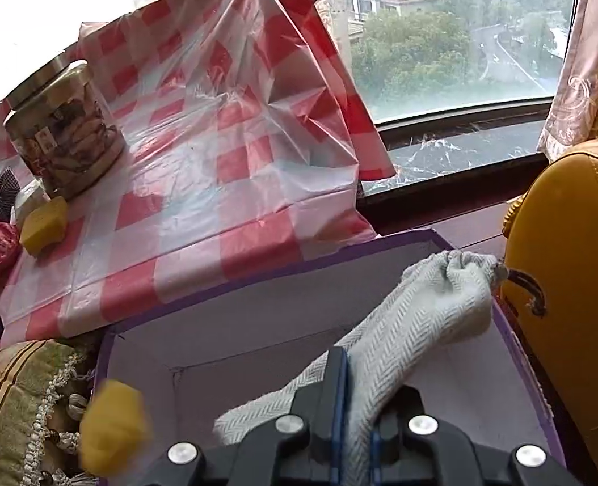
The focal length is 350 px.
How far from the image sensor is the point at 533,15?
0.851 metres

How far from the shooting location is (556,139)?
2.740 feet

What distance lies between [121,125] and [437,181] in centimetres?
85.6

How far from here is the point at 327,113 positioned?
0.994 feet

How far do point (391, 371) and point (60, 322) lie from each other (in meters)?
0.292

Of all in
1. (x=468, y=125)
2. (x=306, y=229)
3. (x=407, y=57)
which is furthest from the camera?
(x=468, y=125)

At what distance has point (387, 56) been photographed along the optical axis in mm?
1011

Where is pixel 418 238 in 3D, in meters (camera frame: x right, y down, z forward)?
(0.093, -0.004, 0.261)

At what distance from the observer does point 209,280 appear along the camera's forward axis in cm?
24.4

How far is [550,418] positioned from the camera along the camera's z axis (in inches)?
5.74

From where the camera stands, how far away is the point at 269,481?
58mm

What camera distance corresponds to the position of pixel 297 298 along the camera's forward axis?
0.301 meters

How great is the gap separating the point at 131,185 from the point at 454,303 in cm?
35.6

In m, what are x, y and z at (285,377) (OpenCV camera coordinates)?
(-0.016, 0.130, 0.322)

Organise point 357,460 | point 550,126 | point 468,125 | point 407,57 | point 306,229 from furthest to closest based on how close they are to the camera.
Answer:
point 468,125, point 407,57, point 550,126, point 306,229, point 357,460

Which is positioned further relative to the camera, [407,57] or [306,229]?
[407,57]

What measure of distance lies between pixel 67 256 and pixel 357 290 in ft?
0.987

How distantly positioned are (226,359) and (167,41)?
603 mm

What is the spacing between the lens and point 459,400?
262mm

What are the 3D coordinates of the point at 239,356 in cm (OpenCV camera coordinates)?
(-6.5, 11.7, 35.0)

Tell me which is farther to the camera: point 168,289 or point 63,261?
point 63,261

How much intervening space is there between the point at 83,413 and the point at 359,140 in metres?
0.416

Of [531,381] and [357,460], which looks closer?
[357,460]
